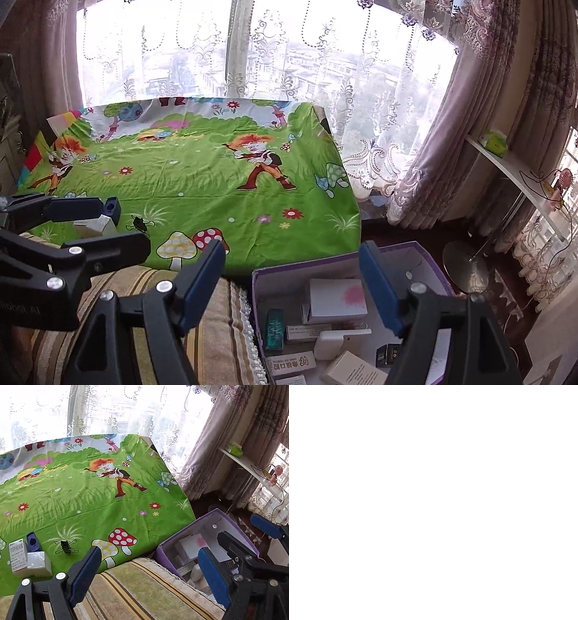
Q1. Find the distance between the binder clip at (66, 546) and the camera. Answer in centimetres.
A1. 23.4 cm, roughly.

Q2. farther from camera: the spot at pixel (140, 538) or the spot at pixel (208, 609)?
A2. Looks like the spot at pixel (140, 538).

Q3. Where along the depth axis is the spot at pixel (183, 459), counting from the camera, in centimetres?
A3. Roughly 114.4 cm.

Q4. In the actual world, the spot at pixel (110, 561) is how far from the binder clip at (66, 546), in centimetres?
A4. Close to 9.3 cm.

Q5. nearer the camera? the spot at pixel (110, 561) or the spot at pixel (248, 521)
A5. That's the spot at pixel (110, 561).

